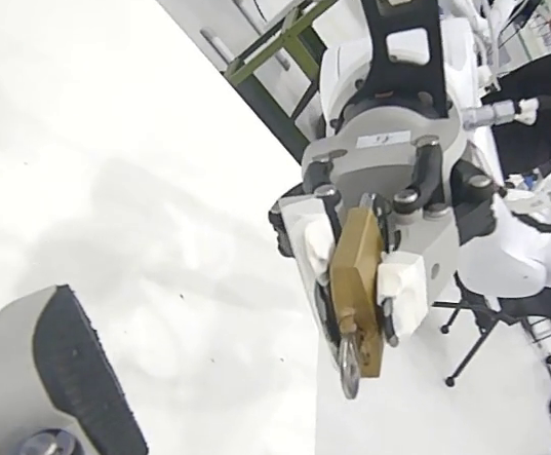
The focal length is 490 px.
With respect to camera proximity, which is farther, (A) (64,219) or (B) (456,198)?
(A) (64,219)

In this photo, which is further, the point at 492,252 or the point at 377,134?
the point at 492,252

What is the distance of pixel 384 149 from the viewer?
20.3 cm

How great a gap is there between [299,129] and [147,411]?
203.5 cm

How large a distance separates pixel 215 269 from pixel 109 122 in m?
0.158

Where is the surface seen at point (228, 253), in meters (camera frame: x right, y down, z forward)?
(-0.047, 0.026, 0.510)

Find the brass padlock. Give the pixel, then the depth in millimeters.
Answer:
(354,272), 131 millimeters

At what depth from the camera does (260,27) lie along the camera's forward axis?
316.4cm

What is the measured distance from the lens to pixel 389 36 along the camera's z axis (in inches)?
9.46

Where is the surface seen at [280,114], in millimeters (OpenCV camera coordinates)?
(27, -484, 2235)

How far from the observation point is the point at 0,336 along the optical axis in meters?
0.088

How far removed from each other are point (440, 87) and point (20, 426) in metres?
0.229

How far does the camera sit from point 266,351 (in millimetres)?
471

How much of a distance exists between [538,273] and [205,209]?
1.223 ft

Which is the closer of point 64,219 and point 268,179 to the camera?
point 64,219

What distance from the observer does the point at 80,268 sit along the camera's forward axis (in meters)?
0.357

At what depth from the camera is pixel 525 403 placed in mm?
4109

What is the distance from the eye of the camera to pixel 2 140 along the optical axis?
36.7 centimetres
